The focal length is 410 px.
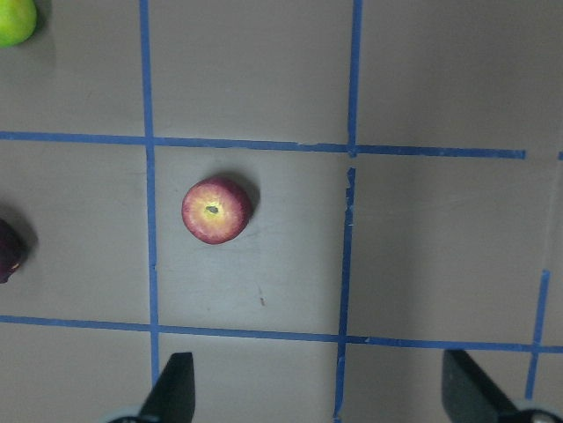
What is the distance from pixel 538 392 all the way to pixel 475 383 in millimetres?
513

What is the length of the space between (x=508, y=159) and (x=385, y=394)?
1.075 ft

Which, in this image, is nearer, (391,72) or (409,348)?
(391,72)

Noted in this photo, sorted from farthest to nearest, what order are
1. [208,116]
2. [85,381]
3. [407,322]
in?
[85,381] > [407,322] > [208,116]

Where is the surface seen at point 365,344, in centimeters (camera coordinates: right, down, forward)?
(10.3, 16.5, 51.6)

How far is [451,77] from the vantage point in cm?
45.6

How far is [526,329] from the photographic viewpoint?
1.653 ft

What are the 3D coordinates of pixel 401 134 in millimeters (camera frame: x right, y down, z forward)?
(135, -90, 469)

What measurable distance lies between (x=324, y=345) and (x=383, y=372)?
0.277 feet

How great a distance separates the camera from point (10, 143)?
49.0 centimetres

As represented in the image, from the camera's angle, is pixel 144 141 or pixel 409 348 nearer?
pixel 144 141

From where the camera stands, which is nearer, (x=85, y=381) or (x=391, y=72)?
(x=391, y=72)

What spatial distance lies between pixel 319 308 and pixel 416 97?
0.28m

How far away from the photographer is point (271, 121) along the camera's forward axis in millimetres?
473

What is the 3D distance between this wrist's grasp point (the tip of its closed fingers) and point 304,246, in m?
0.34

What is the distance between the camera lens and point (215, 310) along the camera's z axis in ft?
1.70

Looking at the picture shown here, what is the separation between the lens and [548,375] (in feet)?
1.68

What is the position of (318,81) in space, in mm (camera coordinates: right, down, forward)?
(40, -149, 463)

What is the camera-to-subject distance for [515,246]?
0.49m

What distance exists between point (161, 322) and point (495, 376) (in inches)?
16.97

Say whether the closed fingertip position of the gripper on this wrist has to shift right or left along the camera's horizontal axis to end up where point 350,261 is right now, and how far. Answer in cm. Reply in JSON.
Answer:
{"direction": "right", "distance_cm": 6.9}

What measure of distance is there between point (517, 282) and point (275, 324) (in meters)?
0.30

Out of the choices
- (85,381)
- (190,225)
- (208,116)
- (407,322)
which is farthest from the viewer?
(85,381)

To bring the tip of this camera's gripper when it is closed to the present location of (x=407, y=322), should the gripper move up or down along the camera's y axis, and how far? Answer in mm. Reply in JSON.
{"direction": "down", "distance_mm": 79}

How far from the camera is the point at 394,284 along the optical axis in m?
0.50

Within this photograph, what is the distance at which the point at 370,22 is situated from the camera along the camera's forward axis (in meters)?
0.45

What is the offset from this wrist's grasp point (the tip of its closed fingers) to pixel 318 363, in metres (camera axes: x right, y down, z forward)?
(0.032, 0.135, 0.363)
